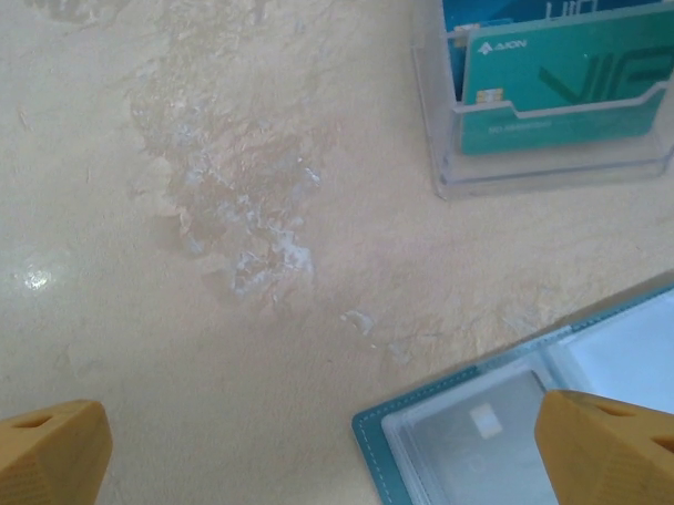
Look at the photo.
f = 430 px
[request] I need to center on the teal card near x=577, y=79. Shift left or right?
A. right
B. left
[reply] A
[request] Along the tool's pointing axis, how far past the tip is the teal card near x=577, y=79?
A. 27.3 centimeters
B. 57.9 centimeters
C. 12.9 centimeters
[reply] C
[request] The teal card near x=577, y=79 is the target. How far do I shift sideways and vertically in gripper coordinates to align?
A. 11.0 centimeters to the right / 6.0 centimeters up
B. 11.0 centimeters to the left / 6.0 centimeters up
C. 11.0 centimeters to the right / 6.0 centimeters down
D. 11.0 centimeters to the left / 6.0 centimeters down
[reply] A
